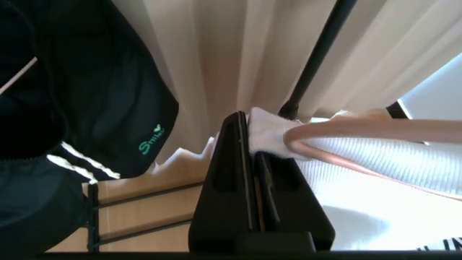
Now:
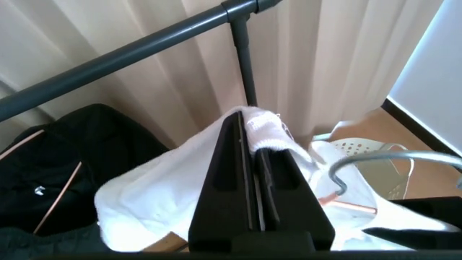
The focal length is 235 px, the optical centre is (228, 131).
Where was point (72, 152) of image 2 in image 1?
[24, 38]
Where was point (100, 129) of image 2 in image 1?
[79, 18]
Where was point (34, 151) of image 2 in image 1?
out of view
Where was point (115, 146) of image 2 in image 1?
[97, 53]
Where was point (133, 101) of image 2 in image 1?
[135, 0]
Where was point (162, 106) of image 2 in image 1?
[170, 23]
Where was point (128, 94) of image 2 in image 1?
out of view
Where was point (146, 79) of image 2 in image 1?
out of view
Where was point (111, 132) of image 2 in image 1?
[95, 30]
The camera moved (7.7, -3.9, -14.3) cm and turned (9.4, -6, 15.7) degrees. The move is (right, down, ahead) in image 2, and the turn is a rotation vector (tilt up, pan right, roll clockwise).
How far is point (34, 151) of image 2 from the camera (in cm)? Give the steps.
Same point in image 1: out of view, so can't triangulate
Depth ≈ 39.8 cm
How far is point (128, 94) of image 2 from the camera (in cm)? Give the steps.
Same point in image 1: out of view, so can't triangulate
Depth ≈ 58.5 cm
